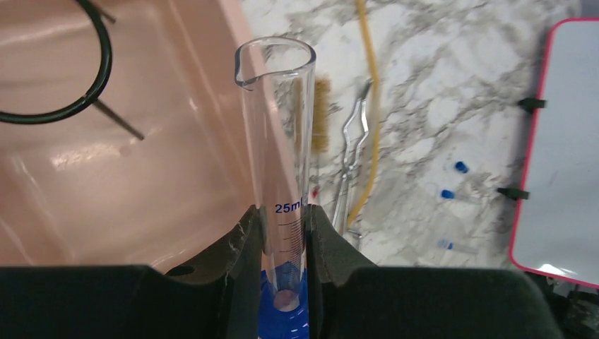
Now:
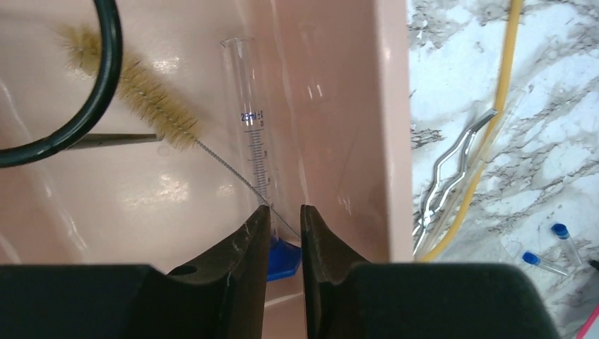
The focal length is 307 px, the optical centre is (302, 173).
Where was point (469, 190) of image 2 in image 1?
[374, 146]
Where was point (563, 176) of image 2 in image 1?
[446, 124]
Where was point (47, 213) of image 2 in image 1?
[36, 214]
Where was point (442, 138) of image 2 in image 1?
[340, 108]
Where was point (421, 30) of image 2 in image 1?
[299, 34]
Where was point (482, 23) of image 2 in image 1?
[342, 23]
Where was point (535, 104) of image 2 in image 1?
[402, 73]
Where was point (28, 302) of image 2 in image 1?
on the gripper
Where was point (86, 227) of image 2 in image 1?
[70, 224]
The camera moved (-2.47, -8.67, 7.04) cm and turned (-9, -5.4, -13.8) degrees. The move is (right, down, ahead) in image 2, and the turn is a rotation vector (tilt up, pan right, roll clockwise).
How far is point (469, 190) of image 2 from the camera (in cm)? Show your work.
Match in image 1: (374, 146)
Lens distortion: small
Without the rotation = (374, 146) rotated by (9, 5.4, 13.8) degrees = (418, 118)
Disparity in y = 118 - 190 = -72 px
Pixels from centre = 118 - 173 = -55 px
Depth = (focal length · move down - pixels from centre · move ahead) / disparity = (307 · (-8.67) - (-55) · 7.04) / (-72) = (-2661.69 - (-387.2)) / (-72) = -2274.49 / (-72) = 31.6 cm
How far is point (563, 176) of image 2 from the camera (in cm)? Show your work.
Match in image 1: (446, 124)
Lens distortion: small
Without the rotation = (446, 124) rotated by (9, 5.4, 13.8) degrees = (502, 112)
Disparity in y = 112 - 176 = -64 px
Pixels from centre = 112 - 173 = -61 px
Depth = (focal length · move down - pixels from centre · move ahead) / disparity = (307 · (-8.67) - (-61) · 7.04) / (-64) = (-2661.69 - (-429.44)) / (-64) = -2232.25 / (-64) = 34.9 cm
